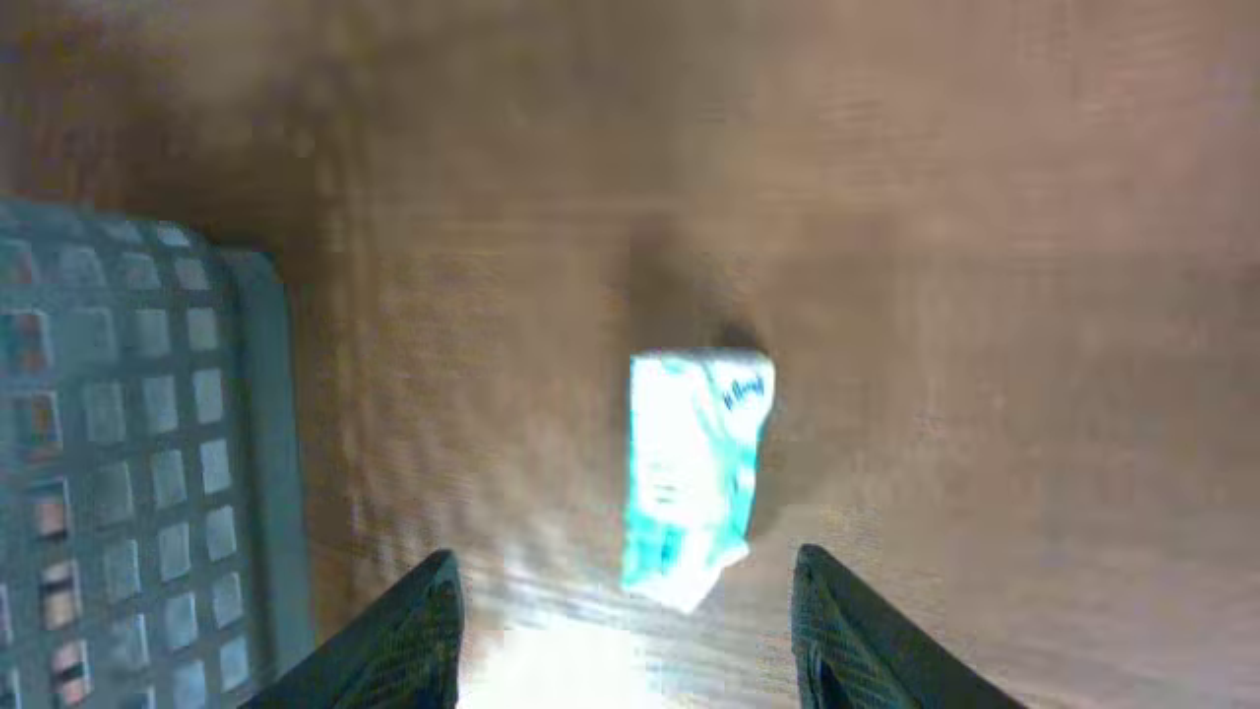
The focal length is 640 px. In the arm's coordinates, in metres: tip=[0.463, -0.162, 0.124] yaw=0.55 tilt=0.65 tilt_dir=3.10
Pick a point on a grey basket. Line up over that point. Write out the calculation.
Grey basket: pixel (154, 593)
Going straight down, the gripper lands at: (846, 426)
Offset right in the picture ≈ -0.295 m
Offset up in the picture ≈ -0.104 m
Picture right, in the arm's axes = (cos(yaw), sin(yaw)) = (cos(0.55), sin(0.55)) = (0.853, 0.523)
Picture up, in the arm's axes = (-sin(yaw), cos(yaw)) = (-0.523, 0.853)
Move = offset right · picture right + offset up · picture up = -0.295 · (0.853, 0.523) + (-0.104) · (-0.523, 0.853) = (-0.197, -0.243) m
New position = tip + move = (0.463, -0.162) + (-0.197, -0.243) = (0.266, -0.405) m
Distance to move = √((-0.197)² + (-0.243)²) = 0.313 m
Lined up already (within 0.02 m)? 0.313 ≥ 0.02, so no
